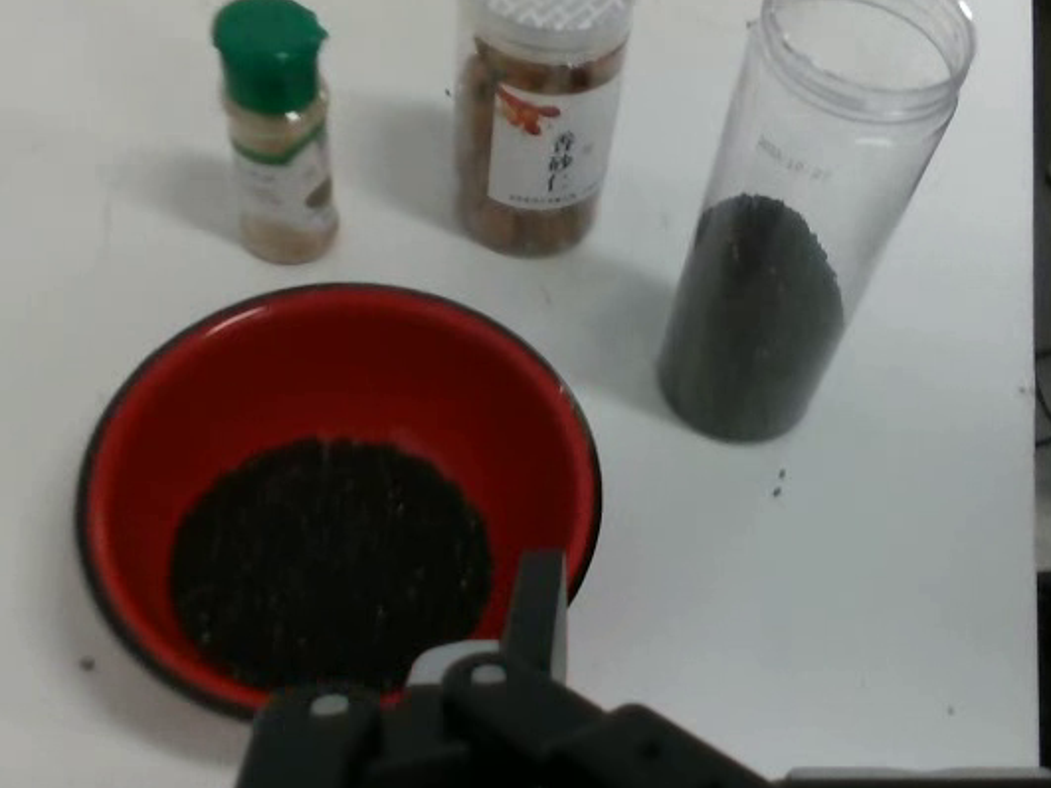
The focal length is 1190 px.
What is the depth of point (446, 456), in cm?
42.9
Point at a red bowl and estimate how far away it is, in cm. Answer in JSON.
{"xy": [474, 400], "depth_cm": 41.8}
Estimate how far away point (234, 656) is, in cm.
37.6
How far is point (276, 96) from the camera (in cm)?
41.3
